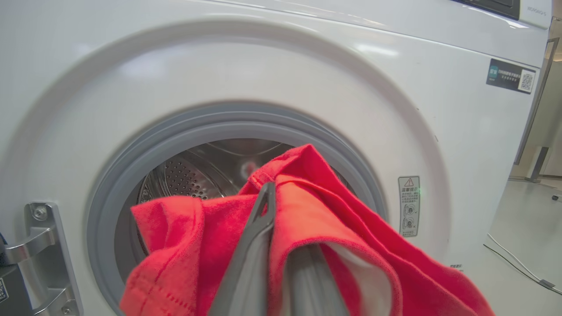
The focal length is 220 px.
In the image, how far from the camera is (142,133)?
190 mm

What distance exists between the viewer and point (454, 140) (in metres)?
0.208

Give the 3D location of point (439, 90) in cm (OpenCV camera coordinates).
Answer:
(14.6, -7.3, 19.5)

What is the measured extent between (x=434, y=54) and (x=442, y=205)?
0.152 m

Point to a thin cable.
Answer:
(518, 260)

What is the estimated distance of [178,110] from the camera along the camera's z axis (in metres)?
0.185

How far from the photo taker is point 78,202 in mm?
196

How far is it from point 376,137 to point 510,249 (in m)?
1.636

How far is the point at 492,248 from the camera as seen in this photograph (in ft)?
3.819

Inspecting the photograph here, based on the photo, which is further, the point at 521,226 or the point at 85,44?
the point at 521,226

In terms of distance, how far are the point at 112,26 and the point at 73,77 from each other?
49mm

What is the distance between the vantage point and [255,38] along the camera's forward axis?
0.542ft

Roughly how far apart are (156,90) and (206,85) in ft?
0.130

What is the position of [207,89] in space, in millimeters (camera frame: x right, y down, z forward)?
(-62, -67, 179)

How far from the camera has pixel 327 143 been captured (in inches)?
8.06

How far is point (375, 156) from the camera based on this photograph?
0.710 feet

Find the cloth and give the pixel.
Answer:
[334,220]

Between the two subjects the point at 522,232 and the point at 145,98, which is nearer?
the point at 145,98

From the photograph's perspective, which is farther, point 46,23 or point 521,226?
point 521,226
